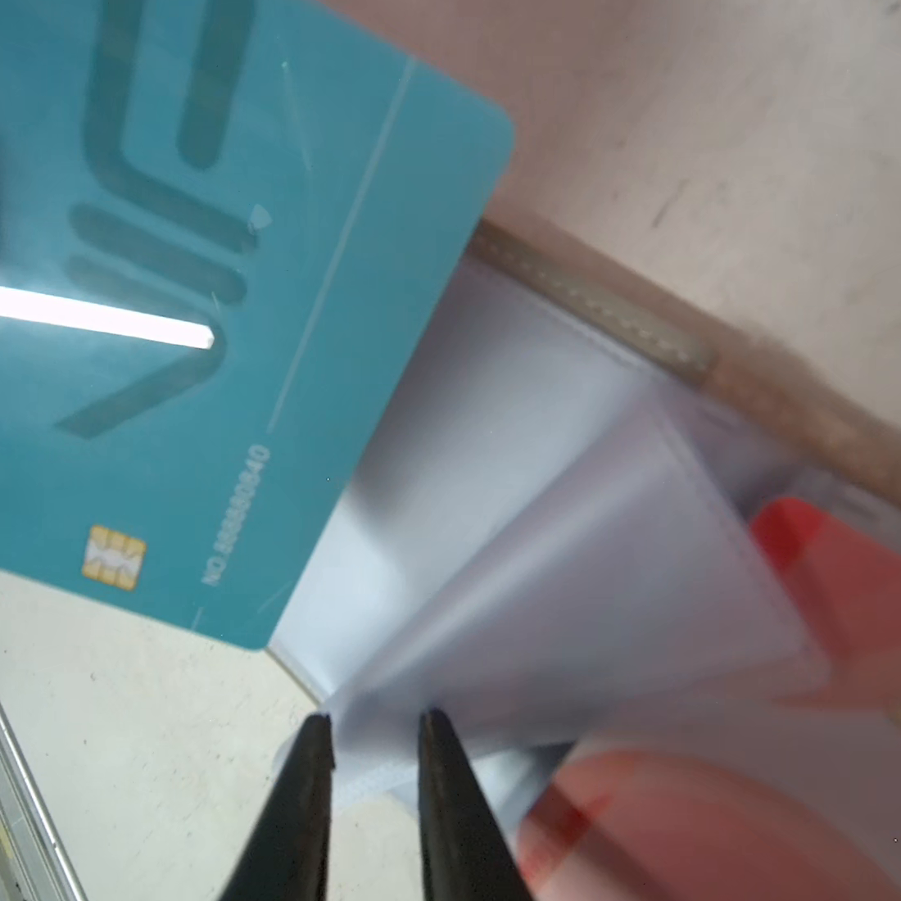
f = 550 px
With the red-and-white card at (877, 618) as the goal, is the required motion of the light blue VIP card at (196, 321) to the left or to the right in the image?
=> Right.
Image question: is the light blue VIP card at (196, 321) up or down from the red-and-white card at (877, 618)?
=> Up.
